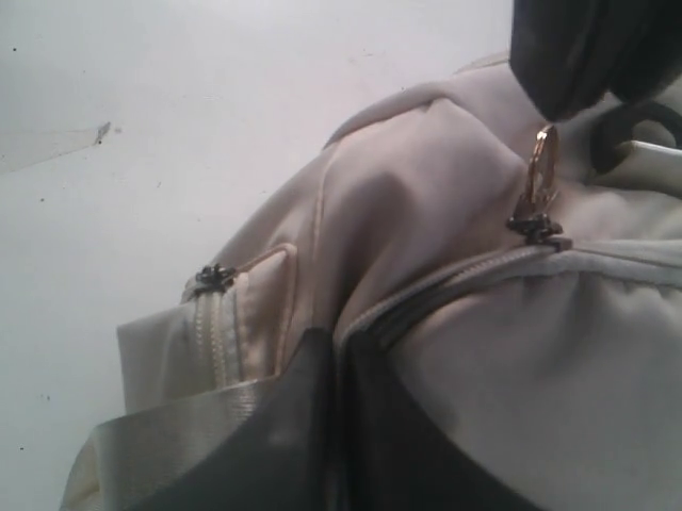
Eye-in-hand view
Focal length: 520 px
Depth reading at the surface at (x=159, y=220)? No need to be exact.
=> 0.29 m.
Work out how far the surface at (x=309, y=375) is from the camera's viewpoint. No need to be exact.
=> 0.09 m.
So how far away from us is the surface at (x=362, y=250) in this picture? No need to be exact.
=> 0.12 m.
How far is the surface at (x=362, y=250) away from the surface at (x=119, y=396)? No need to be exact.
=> 0.18 m.
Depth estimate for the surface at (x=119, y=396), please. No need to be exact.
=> 0.25 m.
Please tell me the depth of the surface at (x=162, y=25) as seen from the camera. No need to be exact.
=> 0.34 m.
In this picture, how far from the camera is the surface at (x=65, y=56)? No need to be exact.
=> 0.31 m.
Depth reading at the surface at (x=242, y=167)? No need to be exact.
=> 0.31 m.
